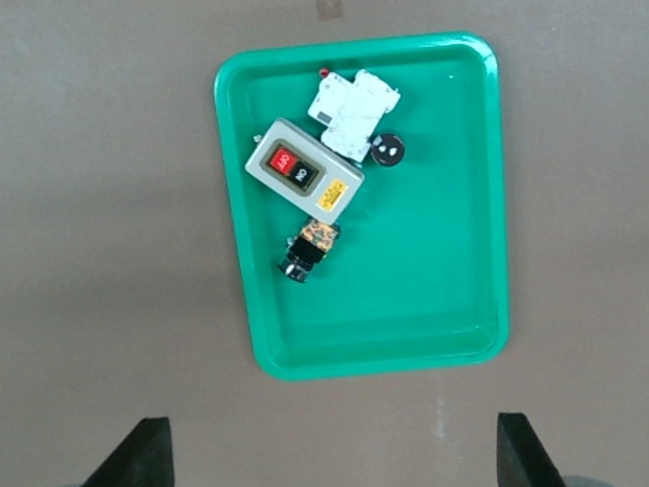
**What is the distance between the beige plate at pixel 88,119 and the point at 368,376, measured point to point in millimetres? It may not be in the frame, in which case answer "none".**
none

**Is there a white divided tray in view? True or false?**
false

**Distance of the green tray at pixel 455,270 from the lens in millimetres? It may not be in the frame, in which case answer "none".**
570mm

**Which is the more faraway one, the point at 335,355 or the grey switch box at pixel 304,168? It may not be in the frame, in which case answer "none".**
the point at 335,355

